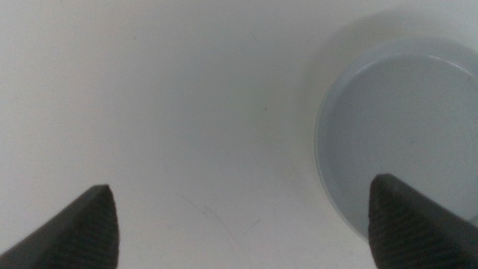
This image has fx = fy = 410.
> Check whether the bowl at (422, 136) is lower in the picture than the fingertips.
No.
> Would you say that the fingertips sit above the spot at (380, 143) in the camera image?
No.
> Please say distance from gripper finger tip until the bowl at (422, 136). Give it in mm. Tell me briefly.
I'd put it at 289 millimeters.
